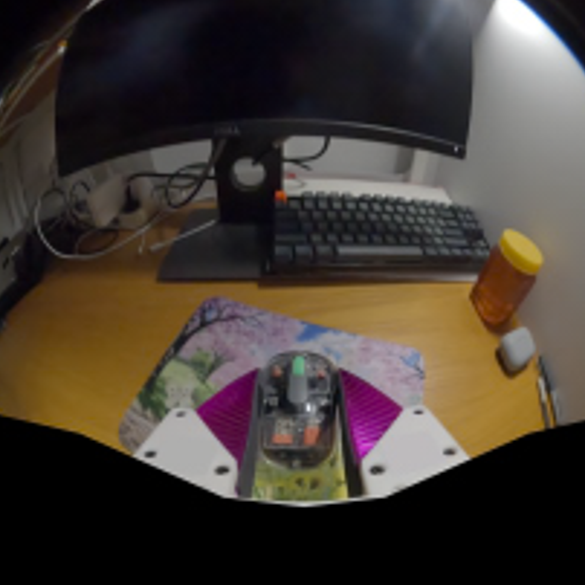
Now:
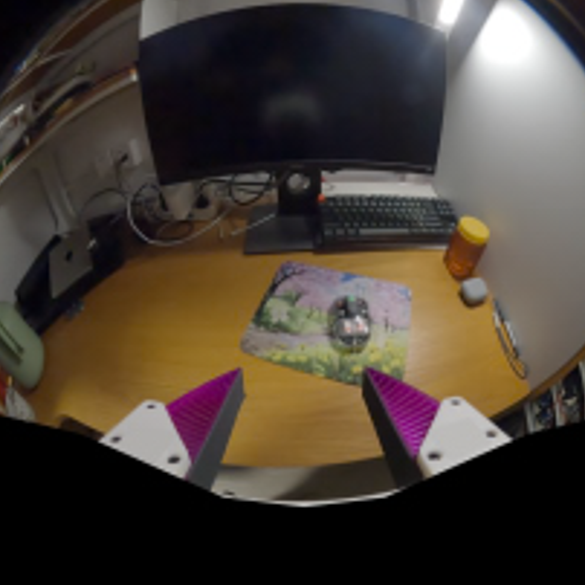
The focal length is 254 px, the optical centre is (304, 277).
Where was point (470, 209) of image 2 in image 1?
[507, 222]
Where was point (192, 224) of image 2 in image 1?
[117, 233]
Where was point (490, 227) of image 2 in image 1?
[542, 248]
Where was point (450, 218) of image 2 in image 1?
[477, 234]
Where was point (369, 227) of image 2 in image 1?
[354, 243]
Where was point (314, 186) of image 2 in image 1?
[271, 178]
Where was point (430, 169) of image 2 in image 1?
[456, 149]
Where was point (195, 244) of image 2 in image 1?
[109, 261]
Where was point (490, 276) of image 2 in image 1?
[535, 323]
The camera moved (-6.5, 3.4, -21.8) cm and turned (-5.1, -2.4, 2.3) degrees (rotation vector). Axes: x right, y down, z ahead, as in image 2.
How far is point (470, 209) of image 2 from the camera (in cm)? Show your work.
In image 1: (507, 222)
Lens distortion: too large to triangulate
Depth by eye ≈ 49.1 cm
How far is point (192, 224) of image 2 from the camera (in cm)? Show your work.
In image 1: (117, 233)
Lens distortion: too large to triangulate
Depth by eye ≈ 63.2 cm
